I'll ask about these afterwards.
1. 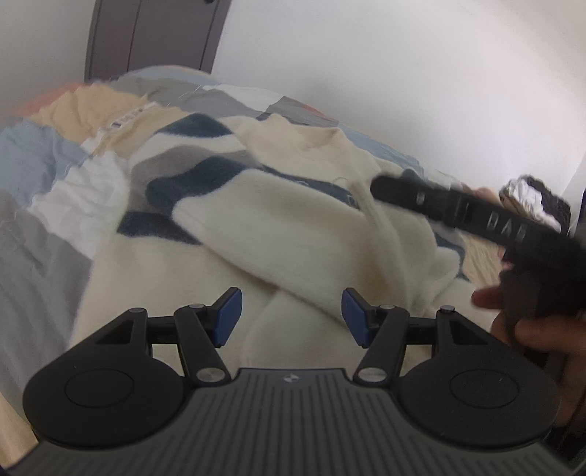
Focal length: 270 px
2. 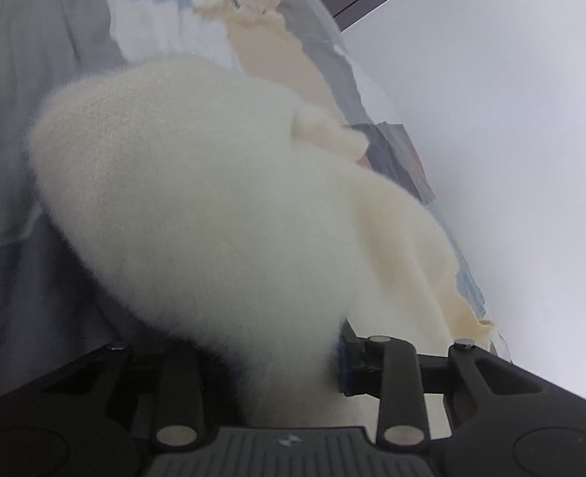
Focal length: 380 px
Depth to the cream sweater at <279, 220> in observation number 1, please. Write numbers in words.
Twenty-six centimetres

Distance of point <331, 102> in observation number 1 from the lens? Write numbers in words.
One hundred twelve centimetres

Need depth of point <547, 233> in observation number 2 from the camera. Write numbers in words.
One hundred nine centimetres

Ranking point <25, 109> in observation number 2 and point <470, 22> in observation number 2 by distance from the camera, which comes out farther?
Point <470, 22> in observation number 2

